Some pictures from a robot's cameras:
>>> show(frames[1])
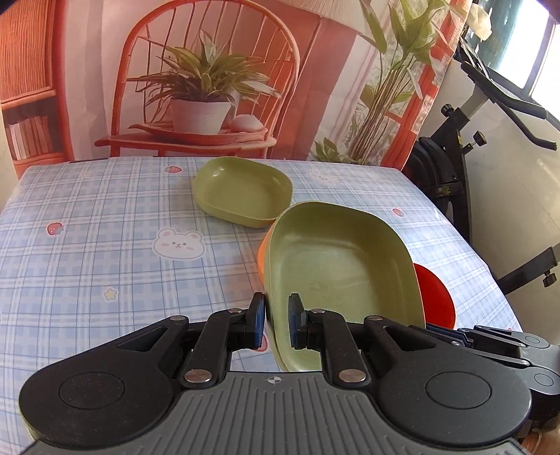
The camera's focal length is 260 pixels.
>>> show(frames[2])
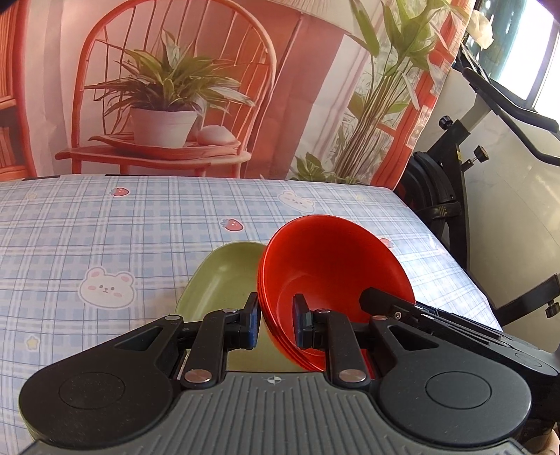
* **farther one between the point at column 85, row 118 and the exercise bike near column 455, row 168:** the exercise bike near column 455, row 168
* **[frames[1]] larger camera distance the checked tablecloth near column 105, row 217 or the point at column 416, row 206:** the point at column 416, row 206
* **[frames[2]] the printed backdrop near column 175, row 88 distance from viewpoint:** 36 centimetres
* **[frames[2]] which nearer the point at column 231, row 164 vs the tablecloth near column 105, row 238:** the tablecloth near column 105, row 238
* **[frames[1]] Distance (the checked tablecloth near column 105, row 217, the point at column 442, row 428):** 34 centimetres
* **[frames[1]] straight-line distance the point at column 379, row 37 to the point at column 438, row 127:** 48 centimetres
